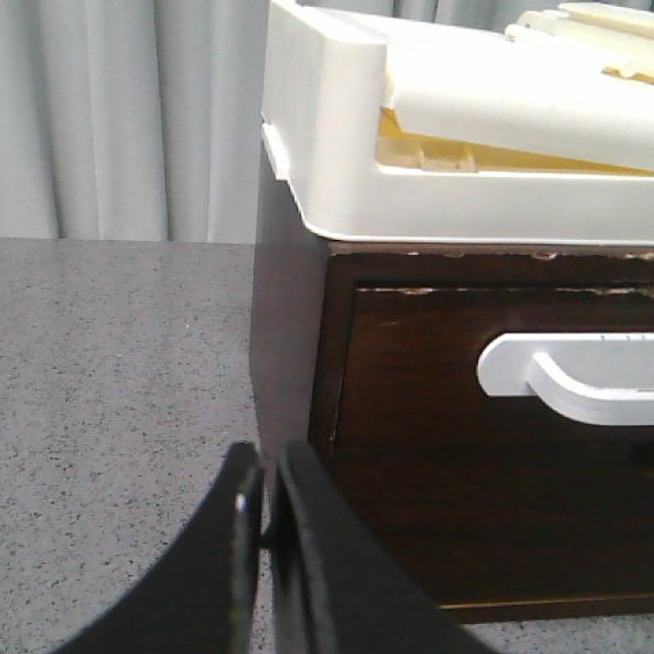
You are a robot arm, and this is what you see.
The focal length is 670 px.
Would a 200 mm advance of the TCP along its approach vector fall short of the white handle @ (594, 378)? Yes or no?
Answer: no
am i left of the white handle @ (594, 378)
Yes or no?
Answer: yes
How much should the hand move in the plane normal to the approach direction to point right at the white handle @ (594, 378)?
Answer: 136 mm to the right, 57 mm down
